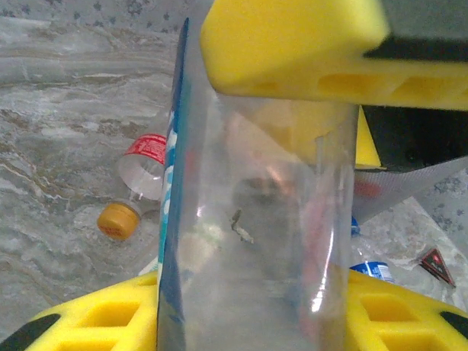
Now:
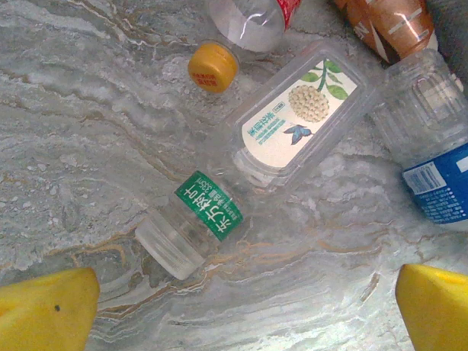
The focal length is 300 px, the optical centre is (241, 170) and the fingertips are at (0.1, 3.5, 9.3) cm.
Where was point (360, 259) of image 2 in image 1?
out of view
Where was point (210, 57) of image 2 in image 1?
[116, 215]
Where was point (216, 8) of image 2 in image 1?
[125, 169]
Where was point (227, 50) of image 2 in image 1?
[130, 209]
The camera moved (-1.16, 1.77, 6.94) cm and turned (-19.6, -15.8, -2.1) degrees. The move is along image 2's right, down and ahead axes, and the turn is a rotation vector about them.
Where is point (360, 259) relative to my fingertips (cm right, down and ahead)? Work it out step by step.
Same point in image 1: out of view, so can't triangulate
Depth: about 21.6 cm
Right of the camera = (x - centre x) * depth / focal length = (360 - 241) * 21.6 / 300 = 8.6 cm
Down from the camera = (y - centre y) * depth / focal length = (259 - 170) * 21.6 / 300 = 6.4 cm
From the fingertips = (right, down, depth) - fingertips = (8.6, 6.4, 21.6) - (0.1, 3.5, 9.3) = (8.5, 2.9, 12.3) cm
Between the fingers? no
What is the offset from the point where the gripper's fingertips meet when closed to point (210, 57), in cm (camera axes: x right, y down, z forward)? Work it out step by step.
Same point in image 1: (116, 215)
Lens distortion: small
With the camera's turn undone = (116, 215) rotated by (19.6, 15.8, 2.1) degrees = (205, 108)
Disparity in y = 108 - 57 = 51 px
Pixels from centre = 108 - 170 = -62 px
Depth = (focal length * move down - pixels from centre * move ahead) / disparity = (300 * 1.77 - (-62) * 6.94) / 51 = (531 - (-430.28)) / 51 = 961.28 / 51 = 18.8 cm
Right of the camera = (x - centre x) * depth / focal length = (210 - 241) * 18.8 / 300 = -1.9 cm
Down from the camera = (y - centre y) * depth / focal length = (57 - 170) * 18.8 / 300 = -7.1 cm
From the fingertips = (right, down, depth) - fingertips = (-1.9, -7.1, 18.8) - (0.1, 3.5, 9.3) = (-2.0, -10.6, 9.5) cm
Between the fingers? no
